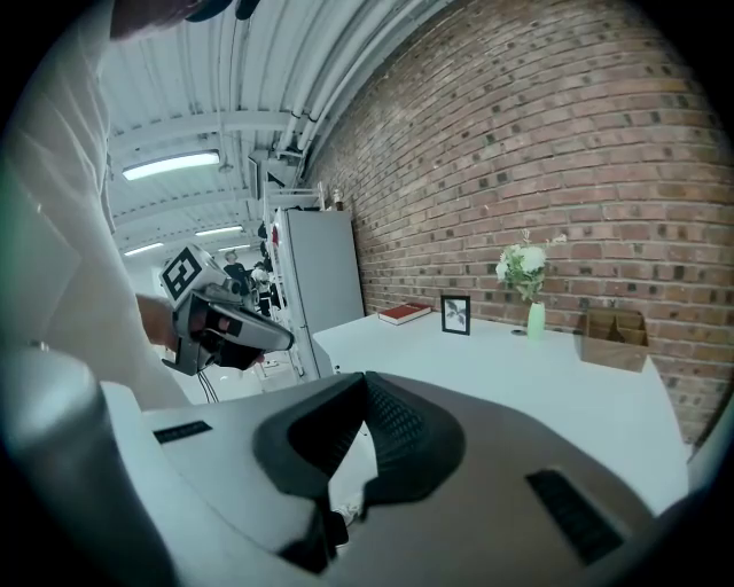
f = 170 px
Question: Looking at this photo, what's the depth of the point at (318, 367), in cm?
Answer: 125.2cm.

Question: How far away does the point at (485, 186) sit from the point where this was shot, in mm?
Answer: 564mm.

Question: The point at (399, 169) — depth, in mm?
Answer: 903mm.

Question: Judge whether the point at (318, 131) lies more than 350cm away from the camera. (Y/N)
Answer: N.

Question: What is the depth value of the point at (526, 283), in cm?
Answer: 44.1cm.

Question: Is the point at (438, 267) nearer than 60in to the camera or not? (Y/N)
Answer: Y.

